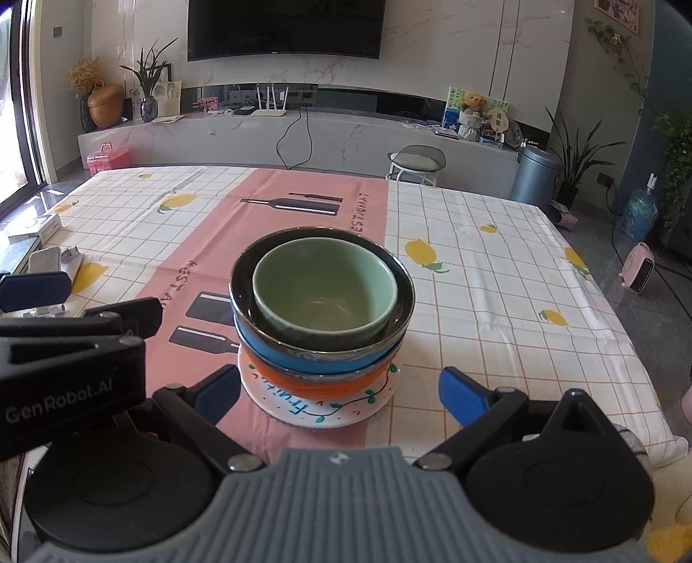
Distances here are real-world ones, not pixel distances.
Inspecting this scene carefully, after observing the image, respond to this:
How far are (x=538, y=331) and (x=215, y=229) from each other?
0.483 metres

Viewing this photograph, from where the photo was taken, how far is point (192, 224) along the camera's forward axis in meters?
0.479

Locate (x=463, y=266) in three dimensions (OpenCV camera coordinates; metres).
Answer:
(0.179, -0.037, 0.449)

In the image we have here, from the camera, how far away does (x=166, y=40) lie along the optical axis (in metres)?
1.436

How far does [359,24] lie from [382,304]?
1853 millimetres

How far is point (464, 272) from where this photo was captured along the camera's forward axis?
437 millimetres

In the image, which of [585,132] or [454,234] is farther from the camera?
[585,132]

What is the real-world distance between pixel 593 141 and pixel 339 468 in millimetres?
2406

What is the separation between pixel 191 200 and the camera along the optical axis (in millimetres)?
543

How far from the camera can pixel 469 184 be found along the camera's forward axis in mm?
1713

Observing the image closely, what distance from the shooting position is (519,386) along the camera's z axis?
29.5 centimetres

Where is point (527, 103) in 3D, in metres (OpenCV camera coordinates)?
(1.169, -1.182, 1.529)

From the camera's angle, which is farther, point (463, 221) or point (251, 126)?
point (251, 126)

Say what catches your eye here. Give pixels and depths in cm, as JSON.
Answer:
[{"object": "checked lemon tablecloth", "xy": [498, 269], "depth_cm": 45.5}, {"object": "white patterned plate", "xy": [320, 412], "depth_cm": 25.0}, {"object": "blue steel-rimmed bowl", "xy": [320, 360], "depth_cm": 18.5}, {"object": "green bowl", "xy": [325, 290], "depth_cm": 25.5}, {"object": "orange bowl", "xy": [316, 388], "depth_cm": 20.3}]

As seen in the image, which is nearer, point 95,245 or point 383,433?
point 383,433

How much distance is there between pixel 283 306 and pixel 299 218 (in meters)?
0.306

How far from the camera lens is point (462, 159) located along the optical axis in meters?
1.632

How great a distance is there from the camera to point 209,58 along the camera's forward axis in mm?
1507
